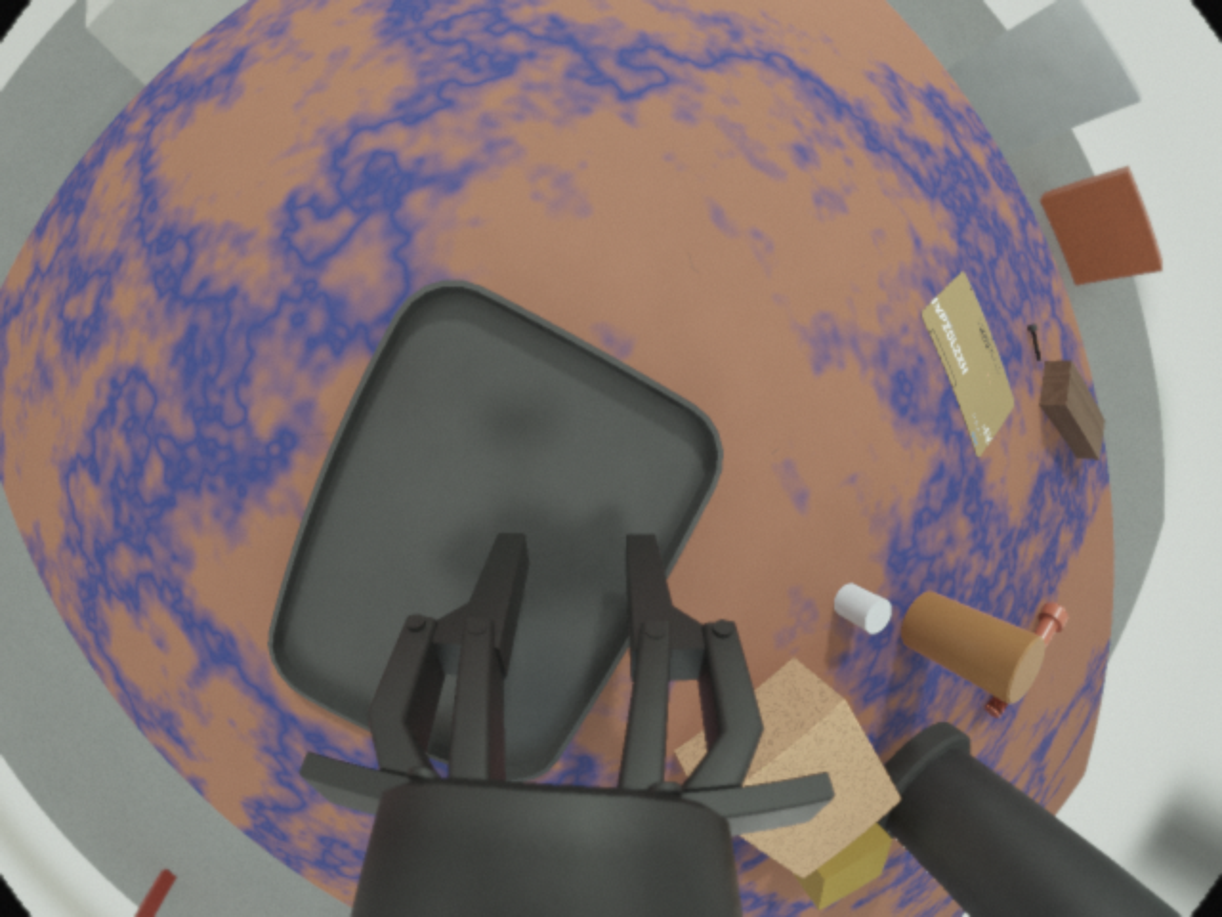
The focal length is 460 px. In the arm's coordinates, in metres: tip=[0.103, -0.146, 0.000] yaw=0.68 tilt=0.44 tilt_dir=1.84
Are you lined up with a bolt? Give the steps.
Bolt: at (1047, 623)
Going straight down, the gripper lands at: (570, 537)
Offset right in the image: about 0.334 m
Offset up in the image: about -0.099 m
Image right, in the arm's axes = (cos(yaw), sin(yaw)) = (cos(0.68), sin(0.68)) = (0.778, 0.629)
Image up, in the arm's axes = (-sin(yaw), cos(yaw)) = (-0.629, 0.778)
Move = offset right * image right + offset up * image up = 0.334 * (0.778, 0.629) + (-0.099) * (-0.629, 0.778) = (0.322, 0.133) m
Goal = tip + move = (0.103, -0.146) + (0.322, 0.133) = (0.425, -0.013) m
Length of the move = sqrt(0.322^2 + 0.133^2) = 0.348 m
Lined up (within 0.02 m)? 0.348 >= 0.02, so no
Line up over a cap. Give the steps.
Cap: at (862, 608)
Going straight down, the gripper lands at: (570, 537)
Offset right in the image: about 0.114 m
Offset up in the image: about -0.036 m
Image right, in the arm's axes = (cos(yaw), sin(yaw)) = (cos(0.68), sin(0.68)) = (0.778, 0.629)
Image up, in the arm's axes = (-sin(yaw), cos(yaw)) = (-0.629, 0.778)
Move = offset right * image right + offset up * image up = 0.114 * (0.778, 0.629) + (-0.036) * (-0.629, 0.778) = (0.111, 0.044) m
Goal = tip + move = (0.103, -0.146) + (0.111, 0.044) = (0.214, -0.102) m
Length of the move = sqrt(0.111^2 + 0.044^2) = 0.119 m
Lined up before the move (within 0.02 m)? 0.119 >= 0.02, so no
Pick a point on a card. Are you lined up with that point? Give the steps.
Card: at (969, 360)
Going straight down, the gripper lands at: (570, 537)
Offset right in the image: about 0.203 m
Offset up in the image: about 0.073 m
Image right, in the arm's axes = (cos(yaw), sin(yaw)) = (cos(0.68), sin(0.68)) = (0.778, 0.629)
Image up, in the arm's axes = (-sin(yaw), cos(yaw)) = (-0.629, 0.778)
Move = offset right * image right + offset up * image up = 0.203 * (0.778, 0.629) + 0.073 * (-0.629, 0.778) = (0.112, 0.184) m
Goal = tip + move = (0.103, -0.146) + (0.112, 0.184) = (0.215, 0.038) m
Length of the move = sqrt(0.112^2 + 0.184^2) = 0.215 m
Lined up (within 0.02 m)? 0.215 >= 0.02, so no
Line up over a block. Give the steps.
Block: at (1072, 409)
Going straight down, the gripper lands at: (570, 537)
Offset right in the image: about 0.307 m
Offset up in the image: about 0.053 m
Image right, in the arm's axes = (cos(yaw), sin(yaw)) = (cos(0.68), sin(0.68)) = (0.778, 0.629)
Image up, in the arm's axes = (-sin(yaw), cos(yaw)) = (-0.629, 0.778)
Move = offset right * image right + offset up * image up = 0.307 * (0.778, 0.629) + 0.053 * (-0.629, 0.778) = (0.206, 0.234) m
Goal = tip + move = (0.103, -0.146) + (0.206, 0.234) = (0.309, 0.088) m
Length of the move = sqrt(0.206^2 + 0.234^2) = 0.312 m
Lined up before the move (within 0.02 m)? 0.312 >= 0.02, so no
